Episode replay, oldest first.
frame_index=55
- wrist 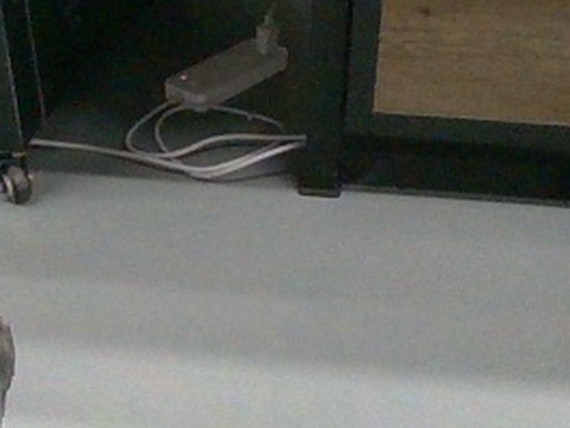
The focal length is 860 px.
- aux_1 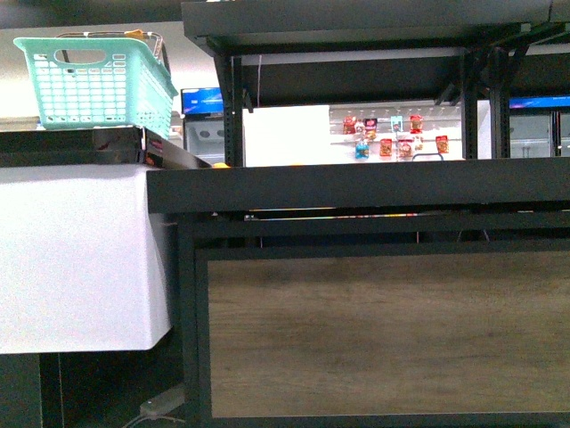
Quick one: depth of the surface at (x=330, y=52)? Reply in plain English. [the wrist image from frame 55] It's roughly 37.8 inches from the lens.
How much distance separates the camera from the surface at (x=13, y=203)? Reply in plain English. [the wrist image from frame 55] About 40.4 inches.
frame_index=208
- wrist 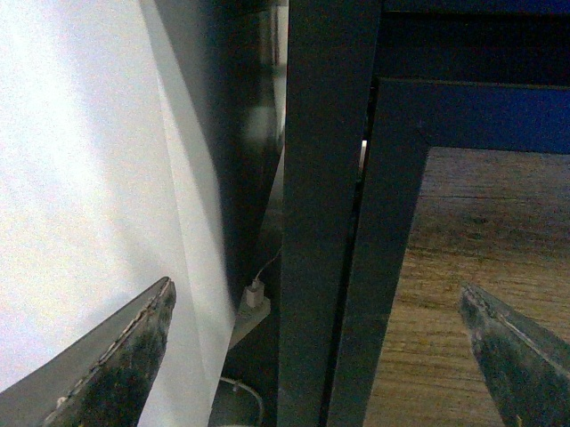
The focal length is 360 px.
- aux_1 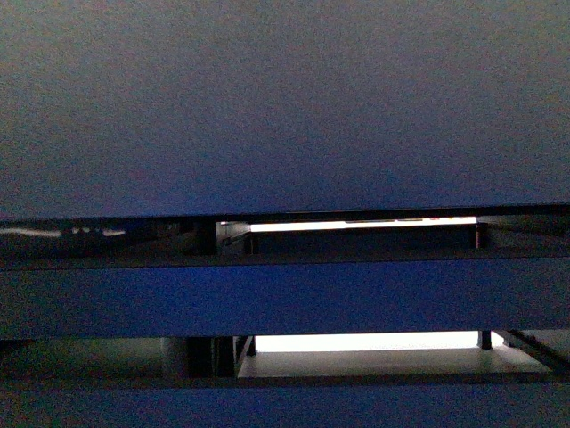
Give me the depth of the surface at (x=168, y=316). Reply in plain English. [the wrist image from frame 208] The camera is 3.9 inches from the surface at (x=168, y=316).
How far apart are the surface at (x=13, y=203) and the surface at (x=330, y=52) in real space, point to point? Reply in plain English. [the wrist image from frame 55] They're about 16.4 inches apart.
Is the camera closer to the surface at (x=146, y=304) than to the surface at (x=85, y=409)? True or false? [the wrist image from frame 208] false
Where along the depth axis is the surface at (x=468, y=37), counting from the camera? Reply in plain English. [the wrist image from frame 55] It's about 37.5 inches away.
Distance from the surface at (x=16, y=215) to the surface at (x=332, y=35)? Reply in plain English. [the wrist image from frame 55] Approximately 16.8 inches.
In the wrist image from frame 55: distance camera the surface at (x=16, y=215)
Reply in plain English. Estimated at 40.0 inches.
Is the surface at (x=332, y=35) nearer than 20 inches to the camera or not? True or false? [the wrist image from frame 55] false
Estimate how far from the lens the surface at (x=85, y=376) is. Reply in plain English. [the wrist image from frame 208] I'd estimate 2.5 inches.
